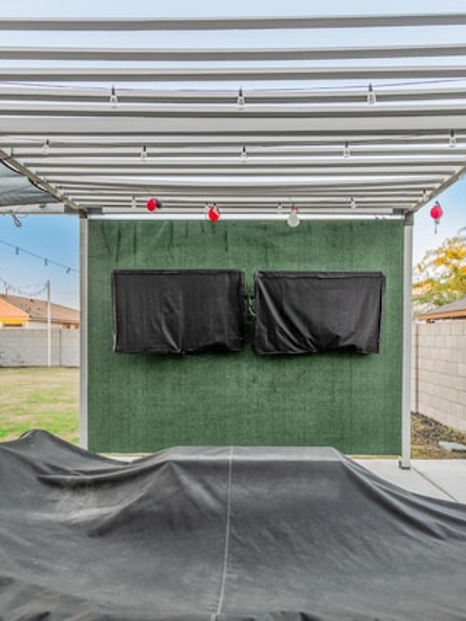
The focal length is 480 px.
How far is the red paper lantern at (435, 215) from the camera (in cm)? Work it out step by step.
Endpoints: (436, 201), (437, 233)
Actual size ≈ 25.2 cm
Size in pixels = √((437 - 436)² + (233 - 201)²) = 32 px
Distance from the camera = focal length · actual size / size in pixels = 480 · 25.2 / 32 = 378.0 cm
